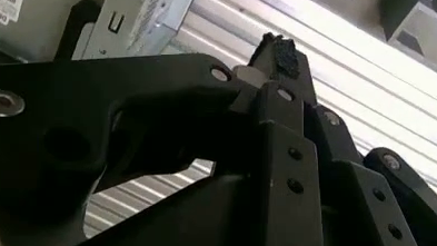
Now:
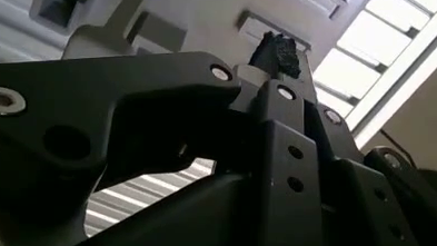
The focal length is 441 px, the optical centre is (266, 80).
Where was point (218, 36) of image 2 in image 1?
out of view
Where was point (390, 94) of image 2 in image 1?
out of view
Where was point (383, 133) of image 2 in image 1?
out of view
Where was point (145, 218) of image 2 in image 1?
on the gripper
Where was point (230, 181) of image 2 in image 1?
on the gripper
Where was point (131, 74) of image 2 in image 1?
on the gripper
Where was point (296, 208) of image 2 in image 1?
on the gripper
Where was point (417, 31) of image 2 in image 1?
out of view
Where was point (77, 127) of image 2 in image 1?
on the gripper
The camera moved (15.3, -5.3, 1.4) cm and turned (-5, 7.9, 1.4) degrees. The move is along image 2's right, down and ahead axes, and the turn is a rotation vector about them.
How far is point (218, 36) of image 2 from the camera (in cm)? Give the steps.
Match in image 1: out of view, so can't triangulate
Estimated depth: about 34.6 cm
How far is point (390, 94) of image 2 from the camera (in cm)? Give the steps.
Match in image 1: out of view, so can't triangulate
Estimated depth: about 38.9 cm
